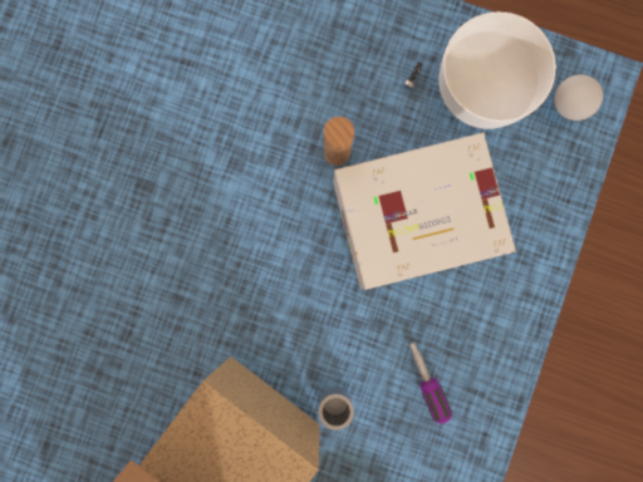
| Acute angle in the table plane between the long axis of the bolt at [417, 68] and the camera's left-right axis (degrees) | 63 |
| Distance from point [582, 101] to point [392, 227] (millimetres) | 220 |
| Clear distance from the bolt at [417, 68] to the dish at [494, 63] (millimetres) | 18 |
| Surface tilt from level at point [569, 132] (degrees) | 0 |
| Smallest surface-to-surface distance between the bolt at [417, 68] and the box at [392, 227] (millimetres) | 71 |
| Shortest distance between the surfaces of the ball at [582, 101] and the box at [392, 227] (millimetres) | 94 |
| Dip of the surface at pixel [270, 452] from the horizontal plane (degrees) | 0 |
